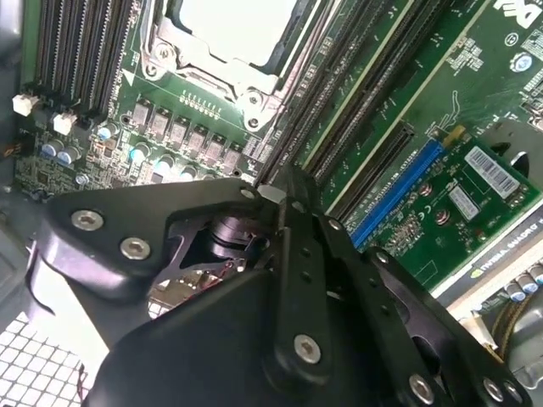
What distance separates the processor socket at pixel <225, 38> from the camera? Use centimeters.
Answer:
I'd estimate 14.8 cm.
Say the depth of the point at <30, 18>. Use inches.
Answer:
Somewhere near 6.2 in.
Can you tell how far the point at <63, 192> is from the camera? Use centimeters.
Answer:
About 21.1 cm from the camera.
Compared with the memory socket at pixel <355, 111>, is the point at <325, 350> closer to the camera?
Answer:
yes
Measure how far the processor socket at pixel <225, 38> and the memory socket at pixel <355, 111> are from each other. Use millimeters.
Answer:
I'd say 70 mm.
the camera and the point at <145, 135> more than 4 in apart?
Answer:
yes
